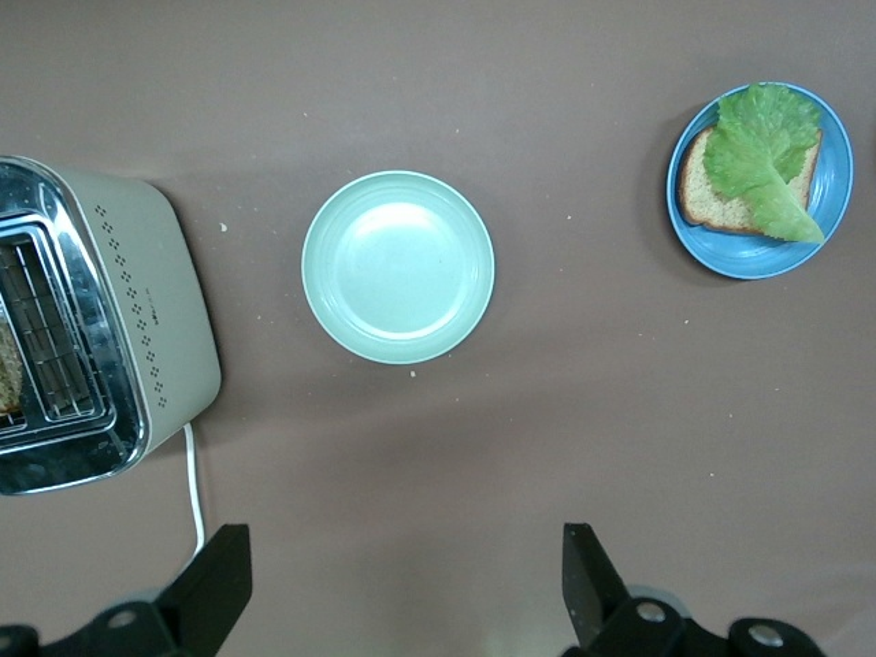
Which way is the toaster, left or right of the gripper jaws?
left
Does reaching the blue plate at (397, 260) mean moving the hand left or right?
left
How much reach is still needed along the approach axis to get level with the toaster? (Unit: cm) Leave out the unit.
23.2
